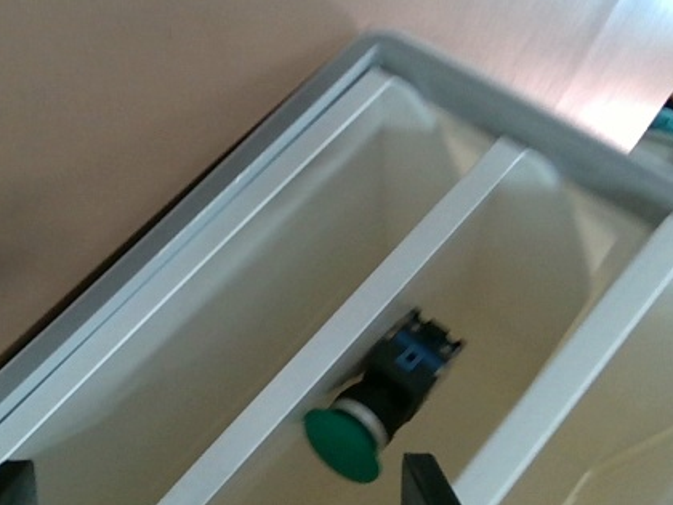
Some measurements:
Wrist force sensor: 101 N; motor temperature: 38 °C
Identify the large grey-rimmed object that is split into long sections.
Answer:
A bin with dividers
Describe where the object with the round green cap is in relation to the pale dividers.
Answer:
It is lying in a compartment between two of the pale dividers.
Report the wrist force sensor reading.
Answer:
The wrist force sensor reads 101 N.
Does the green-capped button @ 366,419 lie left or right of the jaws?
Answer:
right
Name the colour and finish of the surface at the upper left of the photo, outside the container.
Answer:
Plain brown and smooth
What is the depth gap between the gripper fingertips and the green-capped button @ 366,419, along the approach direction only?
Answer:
8.8 centimeters
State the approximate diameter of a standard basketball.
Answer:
About 24 centimetres
